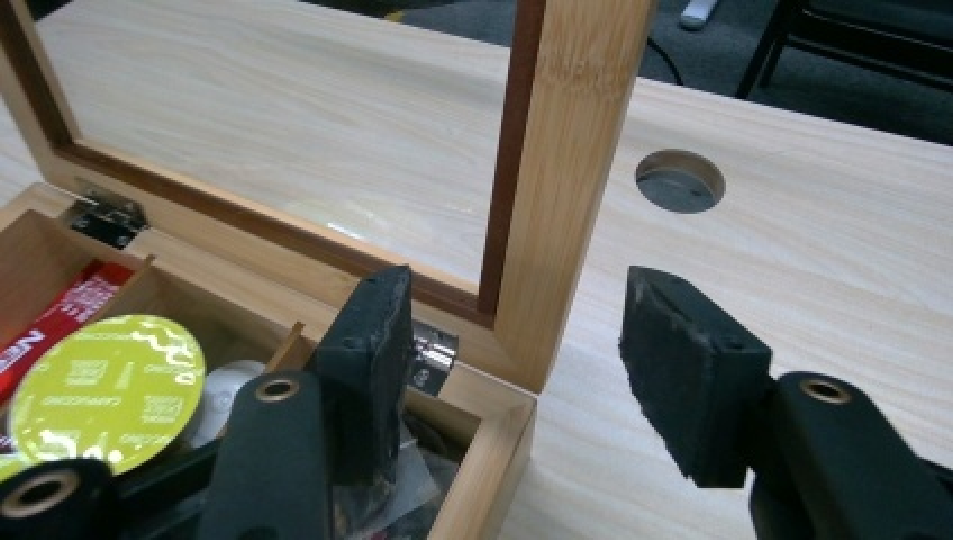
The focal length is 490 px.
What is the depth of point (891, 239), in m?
0.251
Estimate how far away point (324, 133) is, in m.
0.323
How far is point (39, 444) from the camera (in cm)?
14.3
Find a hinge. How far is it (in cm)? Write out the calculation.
Pixel: (434, 343)
Edge pixels: (431, 394), (436, 329)
Size in pixels = √((436 - 431)² + (394 - 329)²) = 65 px
Real size ≈ 2.0 cm
Distance from the camera = focal length × real size / size in pixels = 490 × 2.0 / 65 = 15.1 cm
